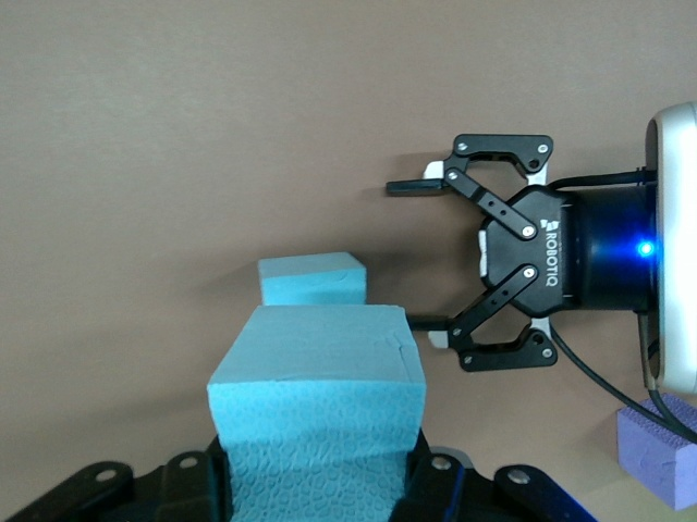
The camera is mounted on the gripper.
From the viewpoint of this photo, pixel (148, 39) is 24.7cm away.
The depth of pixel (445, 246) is 31.9cm.
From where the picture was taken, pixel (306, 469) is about 11.9cm away.
